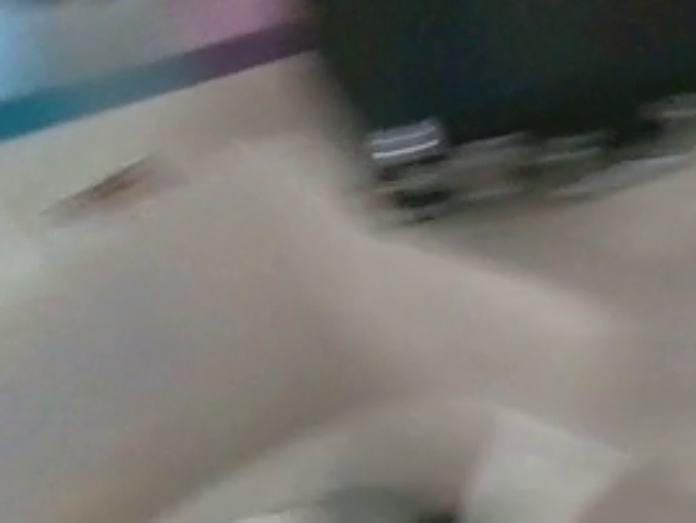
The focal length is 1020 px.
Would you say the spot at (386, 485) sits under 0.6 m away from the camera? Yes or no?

Yes

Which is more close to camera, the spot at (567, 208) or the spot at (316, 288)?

The spot at (316, 288) is closest.

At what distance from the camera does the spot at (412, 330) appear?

It's 0.296 m away.

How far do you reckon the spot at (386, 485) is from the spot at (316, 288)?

Approximately 0.068 m.

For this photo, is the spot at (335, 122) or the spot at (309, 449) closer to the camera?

The closer one is the spot at (309, 449).

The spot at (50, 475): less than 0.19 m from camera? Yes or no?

No

